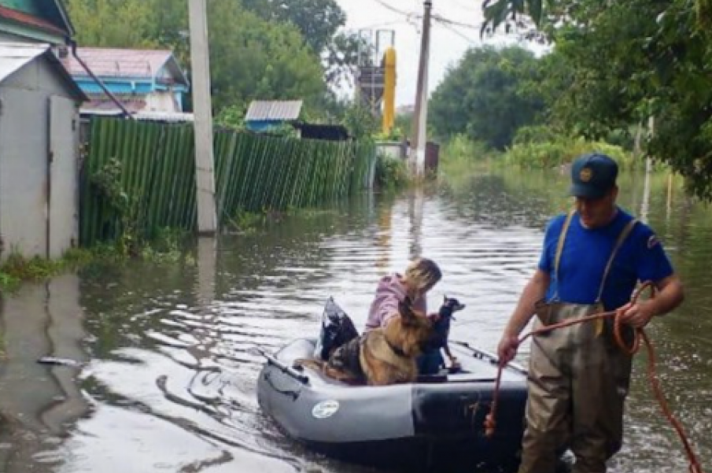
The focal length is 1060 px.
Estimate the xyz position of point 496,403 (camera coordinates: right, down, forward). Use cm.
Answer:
(81, 96, 613)

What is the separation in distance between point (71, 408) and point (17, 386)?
0.76 m

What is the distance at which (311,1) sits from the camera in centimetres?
7933

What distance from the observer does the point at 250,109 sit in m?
41.7

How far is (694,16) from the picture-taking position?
7.52 m

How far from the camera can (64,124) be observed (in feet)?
46.3

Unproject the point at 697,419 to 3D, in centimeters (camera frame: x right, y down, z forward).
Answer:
(252, 135, 786)

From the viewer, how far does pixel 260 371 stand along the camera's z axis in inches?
334

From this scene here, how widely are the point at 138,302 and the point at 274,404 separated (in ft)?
17.2

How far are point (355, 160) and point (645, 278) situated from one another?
29.3 m

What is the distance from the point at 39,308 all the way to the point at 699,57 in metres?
7.14

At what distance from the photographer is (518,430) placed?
20.6ft

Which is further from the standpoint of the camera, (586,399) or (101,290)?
(101,290)

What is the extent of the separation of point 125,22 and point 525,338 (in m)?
43.3

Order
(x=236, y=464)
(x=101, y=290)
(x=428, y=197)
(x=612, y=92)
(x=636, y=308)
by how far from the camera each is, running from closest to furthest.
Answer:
(x=636, y=308) → (x=236, y=464) → (x=101, y=290) → (x=612, y=92) → (x=428, y=197)

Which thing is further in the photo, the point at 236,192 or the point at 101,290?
the point at 236,192

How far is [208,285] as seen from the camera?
45.1 ft

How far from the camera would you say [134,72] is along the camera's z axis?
32243 millimetres

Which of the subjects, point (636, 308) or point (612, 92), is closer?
point (636, 308)

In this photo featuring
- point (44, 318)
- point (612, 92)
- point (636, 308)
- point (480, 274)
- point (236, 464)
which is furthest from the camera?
point (612, 92)

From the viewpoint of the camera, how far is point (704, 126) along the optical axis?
49.0ft

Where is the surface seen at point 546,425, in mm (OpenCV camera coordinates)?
(1012, 1004, 5654)

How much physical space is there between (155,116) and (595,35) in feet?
37.3
